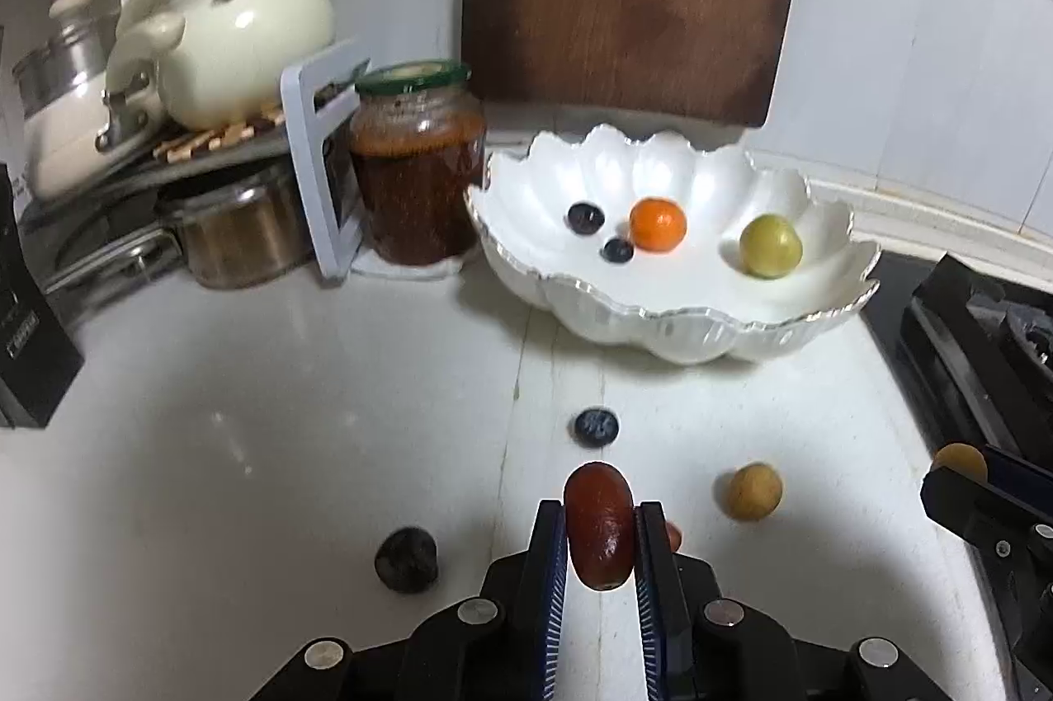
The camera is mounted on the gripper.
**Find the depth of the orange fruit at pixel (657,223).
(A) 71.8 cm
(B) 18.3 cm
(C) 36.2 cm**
C

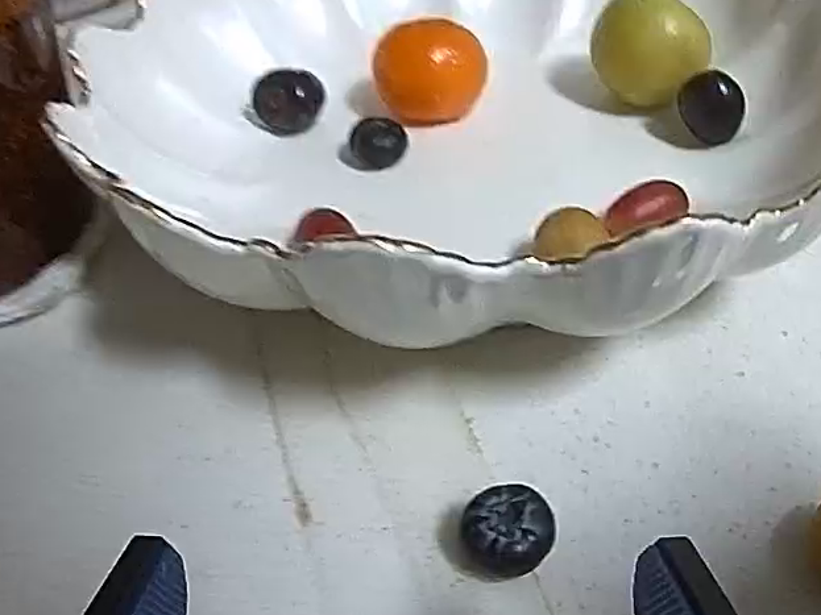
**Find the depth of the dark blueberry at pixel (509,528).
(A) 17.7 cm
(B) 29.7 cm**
A

